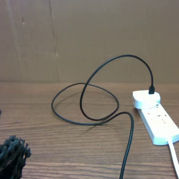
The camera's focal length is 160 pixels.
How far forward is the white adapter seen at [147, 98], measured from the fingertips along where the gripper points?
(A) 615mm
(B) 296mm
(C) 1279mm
(B) 296mm
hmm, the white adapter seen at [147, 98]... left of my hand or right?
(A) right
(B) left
(A) right
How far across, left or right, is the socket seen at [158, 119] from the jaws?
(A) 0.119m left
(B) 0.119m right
(B) 0.119m right
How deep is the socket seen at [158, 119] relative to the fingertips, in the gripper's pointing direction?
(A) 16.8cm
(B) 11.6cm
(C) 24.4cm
(C) 24.4cm
